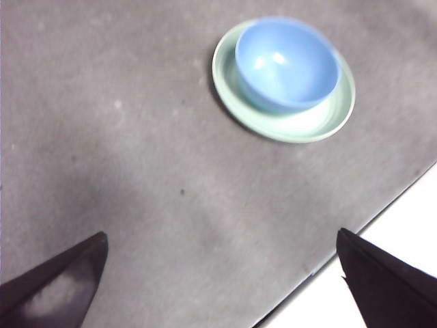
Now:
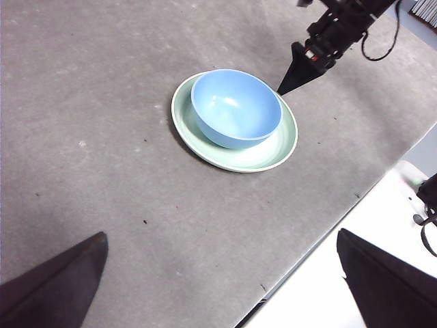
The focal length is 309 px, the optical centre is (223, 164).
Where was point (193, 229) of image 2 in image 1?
[232, 202]
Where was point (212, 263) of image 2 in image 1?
[252, 239]
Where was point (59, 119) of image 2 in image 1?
[93, 75]
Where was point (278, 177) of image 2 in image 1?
[328, 148]
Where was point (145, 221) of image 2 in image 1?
[182, 191]
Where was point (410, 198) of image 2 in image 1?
out of view
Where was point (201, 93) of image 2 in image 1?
[246, 49]
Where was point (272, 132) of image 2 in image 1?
[326, 97]
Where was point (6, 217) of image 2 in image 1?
[43, 181]
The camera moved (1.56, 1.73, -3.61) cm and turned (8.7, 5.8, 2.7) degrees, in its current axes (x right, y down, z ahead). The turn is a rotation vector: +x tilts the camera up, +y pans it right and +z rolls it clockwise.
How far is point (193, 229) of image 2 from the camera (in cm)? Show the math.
Same point in image 1: (232, 202)
Lens distortion: small
Corrected for the turn = (232, 202) rotated by (-8.7, -5.8, -2.7) degrees = (203, 251)
Parallax in y = 251 − 229 = 22 px
Pixels from centre = 251 − 164 = 87 px
Depth = (focal length × move down − pixels from centre × move ahead) ÷ parallax = (309 × 1.73 − 87 × (-3.61)) ÷ 22 = (534.57 − (-314.07)) ÷ 22 = 848.64 ÷ 22 = 38.6 cm
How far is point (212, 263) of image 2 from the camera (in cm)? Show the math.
Same point in image 1: (252, 239)
Lens distortion: small
Corrected for the turn = (252, 239) rotated by (-8.7, -5.8, -2.7) degrees = (226, 290)
Parallax in y = 290 − 263 = 27 px
Pixels from centre = 290 − 164 = 126 px
Depth = (focal length × move down − pixels from centre × move ahead) ÷ parallax = (309 × 1.73 − 126 × (-3.61)) ÷ 27 = (534.57 − (-454.86)) ÷ 27 = 989.43 ÷ 27 = 36.6 cm
